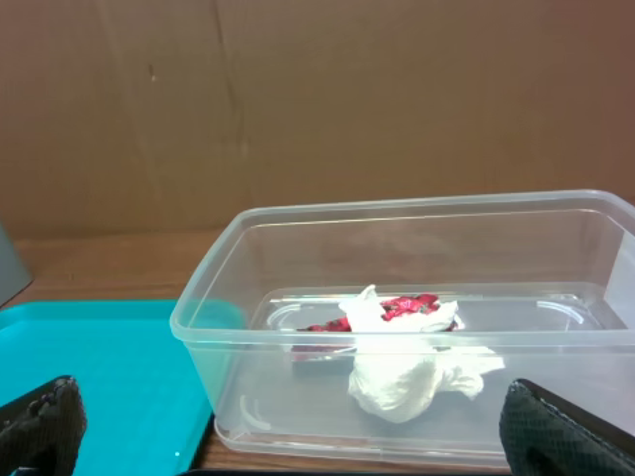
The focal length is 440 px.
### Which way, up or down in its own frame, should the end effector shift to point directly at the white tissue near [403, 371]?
down

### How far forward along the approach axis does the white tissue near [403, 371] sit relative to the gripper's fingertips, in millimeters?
148 millimeters

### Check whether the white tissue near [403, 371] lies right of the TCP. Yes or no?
yes

